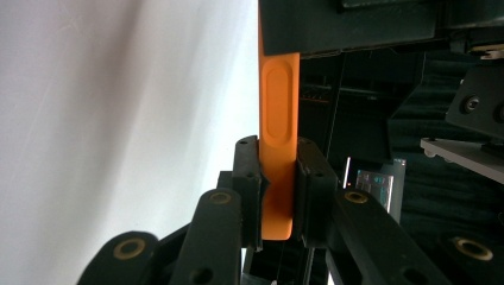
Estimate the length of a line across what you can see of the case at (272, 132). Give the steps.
Physical span: about 1.3 cm
Opposite edges: (259, 132), (297, 132)
Span in the image = 297 - 259 = 38 px
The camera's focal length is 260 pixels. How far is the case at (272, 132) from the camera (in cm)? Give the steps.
Distance = focal length * physical span / span in the image = 260 * 1.3 / 38 = 8.9 cm
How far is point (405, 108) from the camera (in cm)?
224.6
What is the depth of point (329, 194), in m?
0.078
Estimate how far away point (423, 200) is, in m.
2.226
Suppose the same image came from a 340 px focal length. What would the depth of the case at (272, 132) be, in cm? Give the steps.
Distance = focal length * physical span / span in the image = 340 * 1.3 / 38 = 11.6 cm
